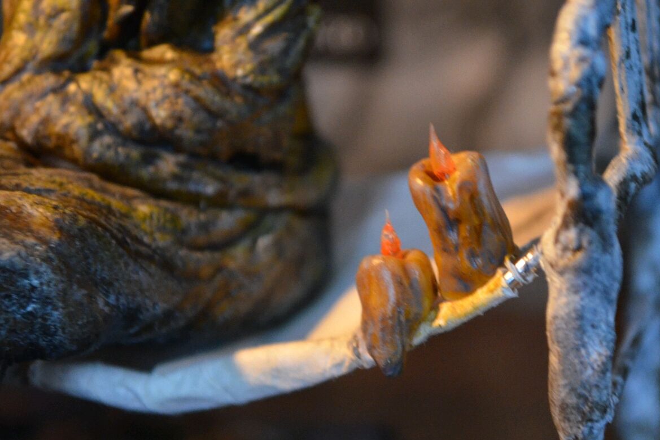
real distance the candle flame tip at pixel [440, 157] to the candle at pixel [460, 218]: 6 millimeters
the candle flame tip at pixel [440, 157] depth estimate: 112 millimeters
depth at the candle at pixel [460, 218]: 113 millimeters
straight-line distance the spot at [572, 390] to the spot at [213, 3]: 59 millimeters
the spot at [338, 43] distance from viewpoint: 228 millimeters
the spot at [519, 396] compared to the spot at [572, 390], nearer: The spot at [572, 390]
